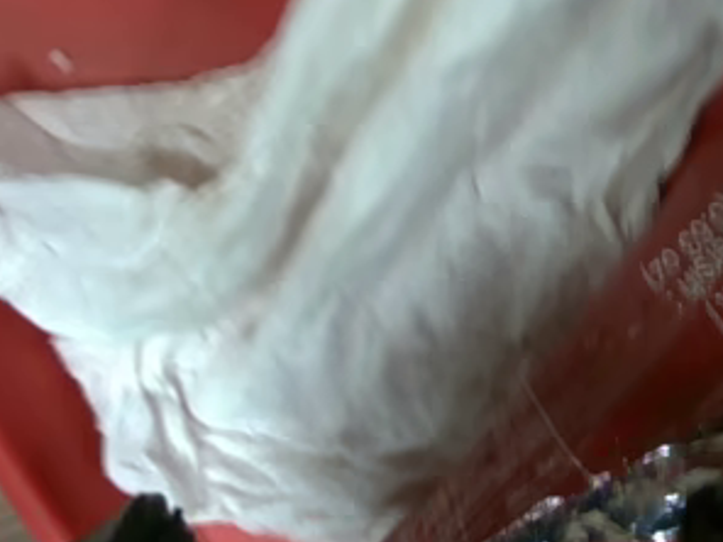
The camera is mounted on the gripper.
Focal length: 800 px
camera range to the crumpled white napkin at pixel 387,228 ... 4.5 inches
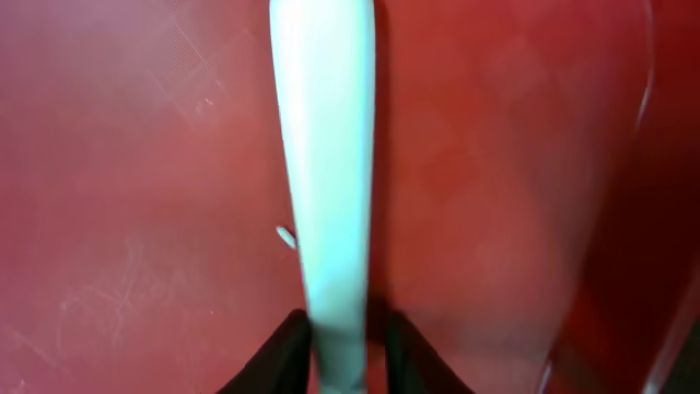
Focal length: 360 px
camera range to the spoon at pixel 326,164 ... 3.1 inches
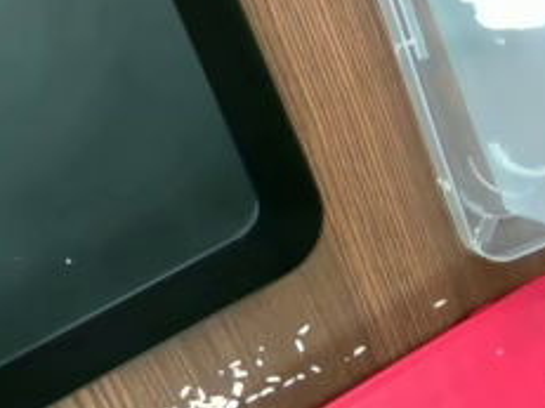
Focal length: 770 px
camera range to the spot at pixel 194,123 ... 13.2 inches
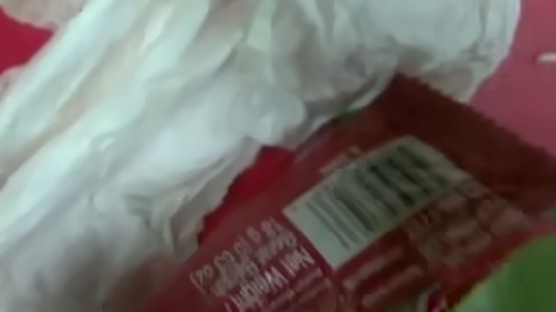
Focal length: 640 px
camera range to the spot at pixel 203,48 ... 5.2 inches
